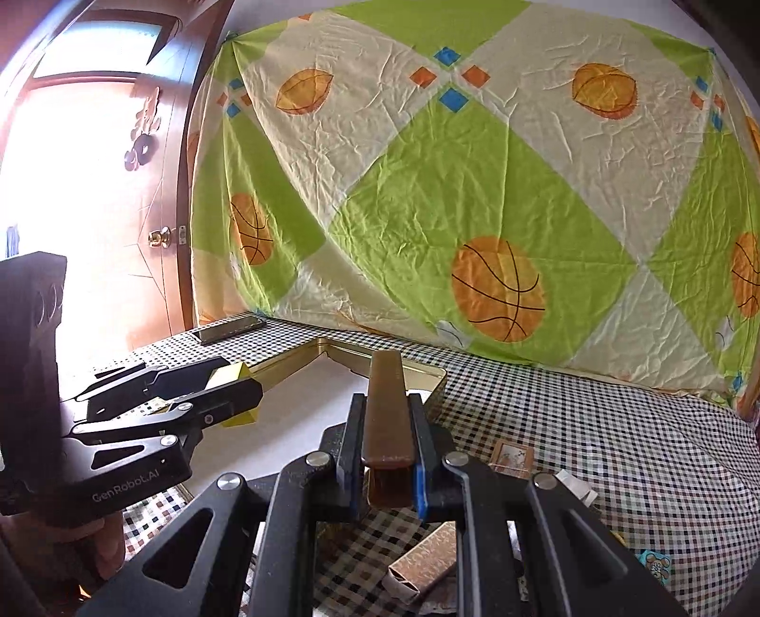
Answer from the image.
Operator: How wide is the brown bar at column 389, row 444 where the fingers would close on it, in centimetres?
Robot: 1.6 centimeters.
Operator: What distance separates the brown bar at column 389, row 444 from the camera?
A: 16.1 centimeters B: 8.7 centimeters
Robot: B
